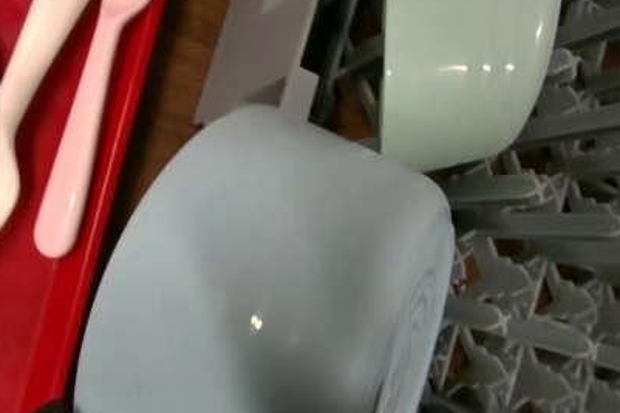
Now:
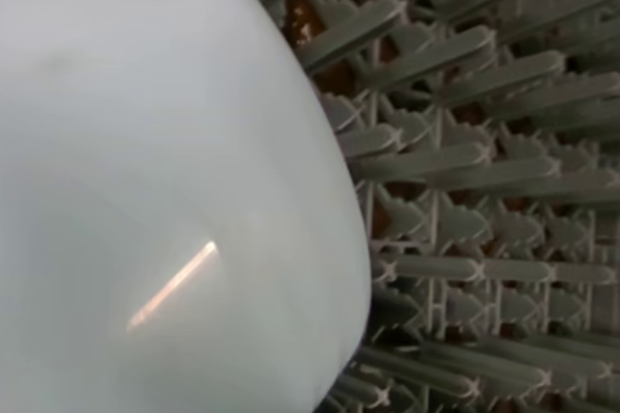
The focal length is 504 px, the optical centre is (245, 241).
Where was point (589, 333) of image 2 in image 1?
out of view
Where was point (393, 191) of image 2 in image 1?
[564, 271]
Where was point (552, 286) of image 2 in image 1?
out of view
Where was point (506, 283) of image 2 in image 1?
out of view
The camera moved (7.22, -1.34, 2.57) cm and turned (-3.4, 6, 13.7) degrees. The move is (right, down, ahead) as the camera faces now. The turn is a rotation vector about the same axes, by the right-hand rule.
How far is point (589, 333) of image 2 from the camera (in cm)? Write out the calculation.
In image 1: out of view, so can't triangulate
Depth by eye ≈ 38.2 cm
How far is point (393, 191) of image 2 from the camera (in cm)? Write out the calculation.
In image 1: (564, 271)
Lens distortion: small
Corrected for the turn = (564, 271) rotated by (3.4, -6, -13.7) degrees = (490, 174)
Parallax in x = 490 - 393 = 97 px
Pixels from centre = 490 - 245 = 245 px
Depth = (focal length × move right - pixels from centre × move ahead) / parallax = (504 × 7.22 - 245 × 2.57) / 97 = (3638.88 - 629.65) / 97 = 3009.23 / 97 = 31.0 cm
